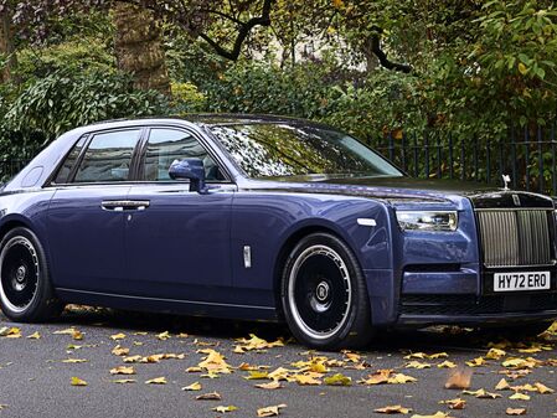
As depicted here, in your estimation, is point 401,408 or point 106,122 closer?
point 401,408

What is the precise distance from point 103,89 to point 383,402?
38.6 ft

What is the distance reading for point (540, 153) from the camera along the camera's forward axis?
14.4m

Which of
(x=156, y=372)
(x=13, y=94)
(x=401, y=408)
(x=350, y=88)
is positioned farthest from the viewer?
(x=13, y=94)

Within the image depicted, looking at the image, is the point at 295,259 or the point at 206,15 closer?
the point at 295,259

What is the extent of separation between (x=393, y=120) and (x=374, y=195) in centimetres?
646

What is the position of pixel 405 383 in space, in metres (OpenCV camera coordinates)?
(0.71, 0.98, 8.63)

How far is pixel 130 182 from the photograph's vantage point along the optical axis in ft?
38.3

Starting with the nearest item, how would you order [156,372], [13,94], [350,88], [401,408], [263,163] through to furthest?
[401,408], [156,372], [263,163], [350,88], [13,94]

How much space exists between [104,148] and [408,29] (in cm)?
686

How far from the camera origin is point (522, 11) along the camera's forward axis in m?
14.0

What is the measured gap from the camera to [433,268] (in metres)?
9.74

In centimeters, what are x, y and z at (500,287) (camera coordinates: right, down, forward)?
(141, 50, 985)

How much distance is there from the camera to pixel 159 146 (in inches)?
458

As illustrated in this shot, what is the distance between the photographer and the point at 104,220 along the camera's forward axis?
11.7 metres

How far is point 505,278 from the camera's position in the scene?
32.4 ft

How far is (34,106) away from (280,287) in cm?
991

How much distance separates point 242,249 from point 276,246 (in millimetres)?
350

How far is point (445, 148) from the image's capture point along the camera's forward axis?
15289 millimetres

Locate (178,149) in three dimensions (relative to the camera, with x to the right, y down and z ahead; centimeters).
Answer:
(-74, -44, 1146)

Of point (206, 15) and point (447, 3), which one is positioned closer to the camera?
point (447, 3)

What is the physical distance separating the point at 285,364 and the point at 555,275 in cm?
197

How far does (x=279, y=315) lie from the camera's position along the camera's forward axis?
10.4 m
